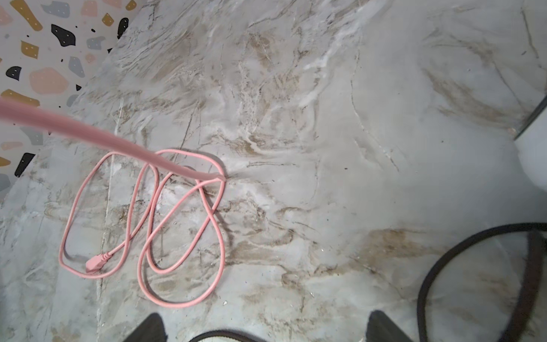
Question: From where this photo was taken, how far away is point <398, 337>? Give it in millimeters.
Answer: around 77 millimeters

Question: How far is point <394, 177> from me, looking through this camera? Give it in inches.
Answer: around 8.1 inches

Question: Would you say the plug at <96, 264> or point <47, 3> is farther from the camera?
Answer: point <47, 3>

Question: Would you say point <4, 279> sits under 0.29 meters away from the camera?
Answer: no

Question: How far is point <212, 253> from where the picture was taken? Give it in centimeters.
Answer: around 24.3 centimeters

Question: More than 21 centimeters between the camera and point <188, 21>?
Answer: yes

